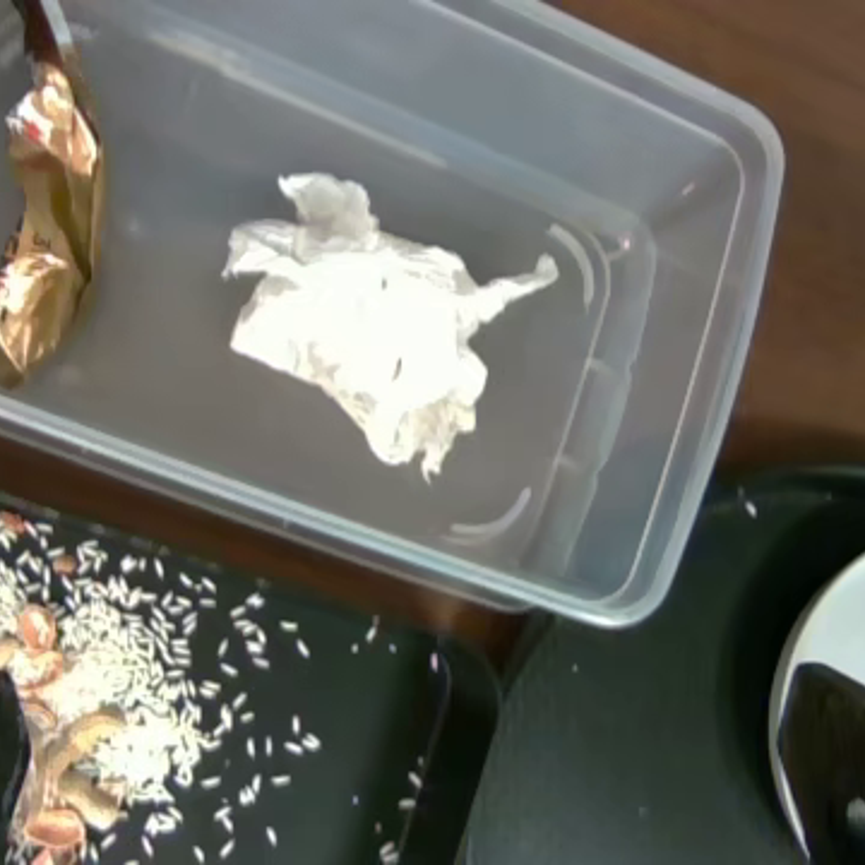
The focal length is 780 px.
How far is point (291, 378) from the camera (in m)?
0.333
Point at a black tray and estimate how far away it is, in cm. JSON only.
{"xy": [395, 707], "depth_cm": 32.6}
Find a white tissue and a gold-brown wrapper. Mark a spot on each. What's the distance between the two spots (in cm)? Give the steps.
White tissue: pixel (368, 308), depth ≈ 29.7 cm
Gold-brown wrapper: pixel (42, 279), depth ≈ 28.9 cm
Gap in the image plane ≈ 12.1 cm
Depth gap = 29.7 - 28.9 = 0.8 cm
Distance = √(gap in the image plane² + depth gap²) = √(12.1² + 0.8²) = 12.1 cm
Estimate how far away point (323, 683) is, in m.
0.322
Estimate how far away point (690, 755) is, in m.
0.347
